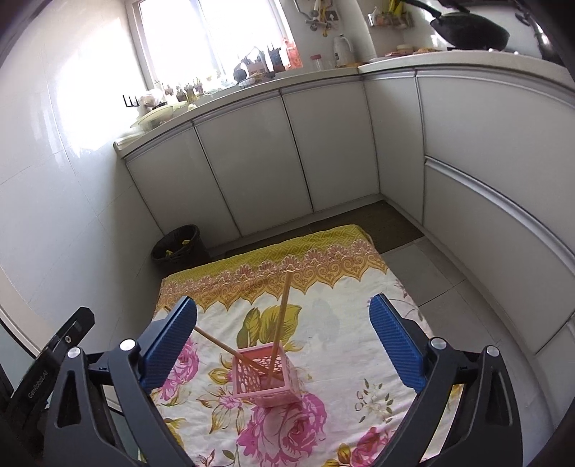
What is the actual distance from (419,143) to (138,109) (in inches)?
60.61

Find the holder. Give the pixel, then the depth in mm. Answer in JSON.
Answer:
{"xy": [262, 377], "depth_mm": 300}

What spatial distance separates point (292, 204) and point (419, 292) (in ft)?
2.375

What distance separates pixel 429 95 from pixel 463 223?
437 millimetres

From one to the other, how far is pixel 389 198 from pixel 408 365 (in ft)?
3.872

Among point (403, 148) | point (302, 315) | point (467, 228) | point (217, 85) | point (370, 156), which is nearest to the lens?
point (302, 315)

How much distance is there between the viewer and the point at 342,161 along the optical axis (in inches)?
40.33

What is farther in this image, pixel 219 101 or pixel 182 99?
pixel 182 99

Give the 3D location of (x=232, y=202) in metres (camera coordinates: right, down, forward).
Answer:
(-0.250, -0.170, 1.052)

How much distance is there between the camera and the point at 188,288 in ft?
1.855

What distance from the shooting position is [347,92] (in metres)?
0.833

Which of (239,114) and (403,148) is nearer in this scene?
(403,148)

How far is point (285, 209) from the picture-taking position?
3.693 ft

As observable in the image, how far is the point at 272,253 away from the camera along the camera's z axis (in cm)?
58.7

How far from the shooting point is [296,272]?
1.714ft

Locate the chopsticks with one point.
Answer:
(280,323)

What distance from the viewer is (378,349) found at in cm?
31.7

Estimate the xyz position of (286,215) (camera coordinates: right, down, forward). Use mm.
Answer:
(15, -116, 1145)

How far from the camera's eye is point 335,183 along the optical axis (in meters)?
1.089
